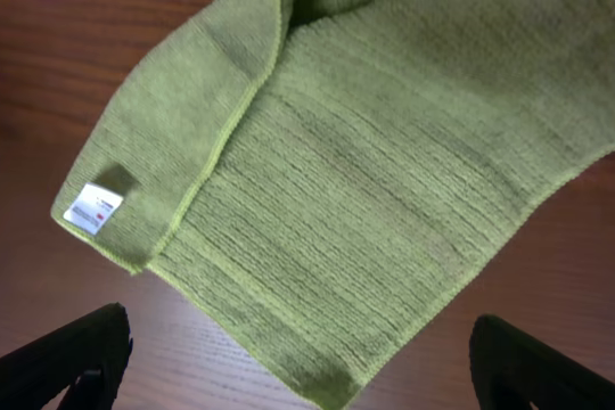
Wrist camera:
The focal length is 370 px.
Which direction, right or left, would a camera pan that heads toward the white tag seen at x=98, y=201?
Left
Nudging the white tag seen at x=98, y=201 sideways with fingers on its right side in the camera's view: toward the gripper or away from the gripper?
Away from the gripper
